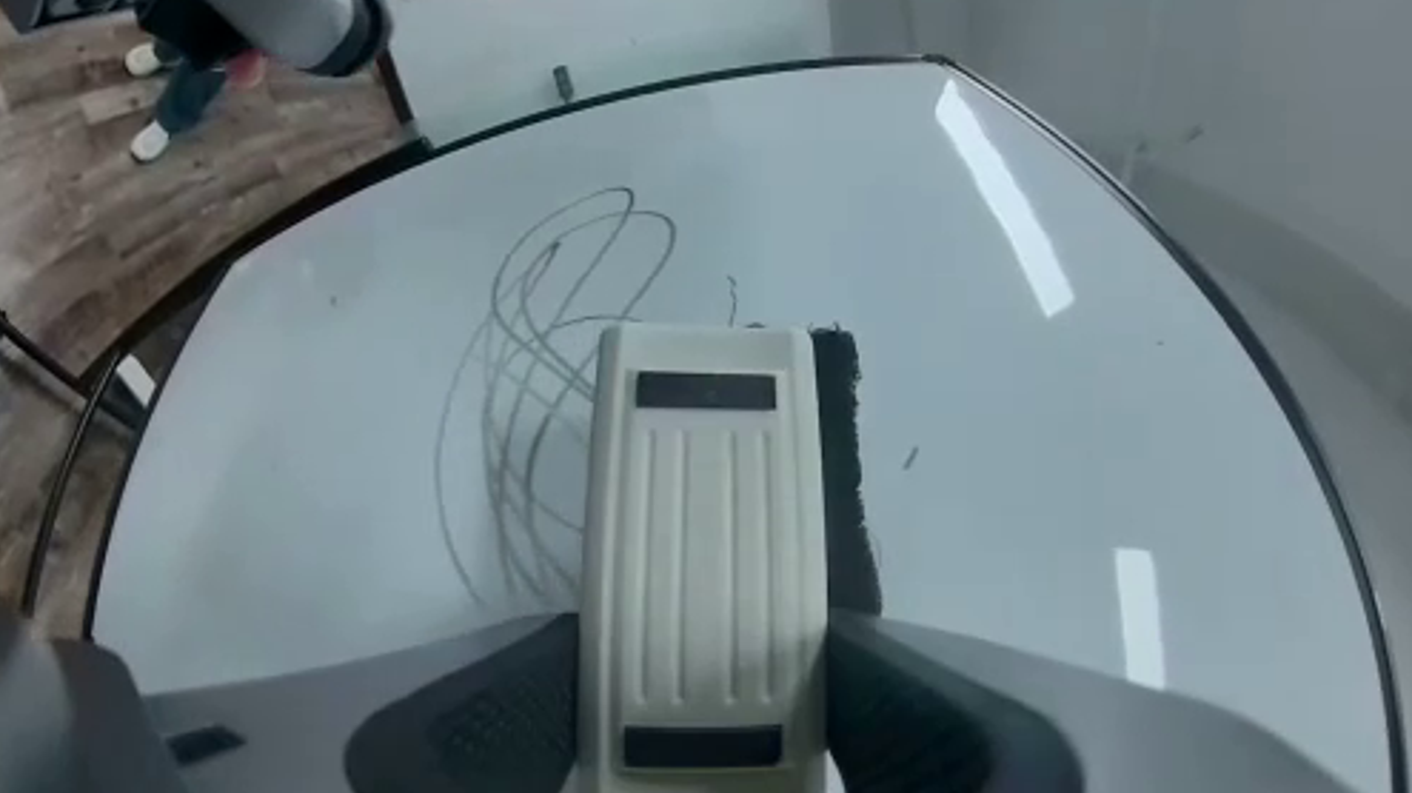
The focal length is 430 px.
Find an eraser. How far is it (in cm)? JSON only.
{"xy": [703, 557], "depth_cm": 8.8}
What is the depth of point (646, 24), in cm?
171.2
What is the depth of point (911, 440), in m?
0.156
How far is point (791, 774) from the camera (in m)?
0.075
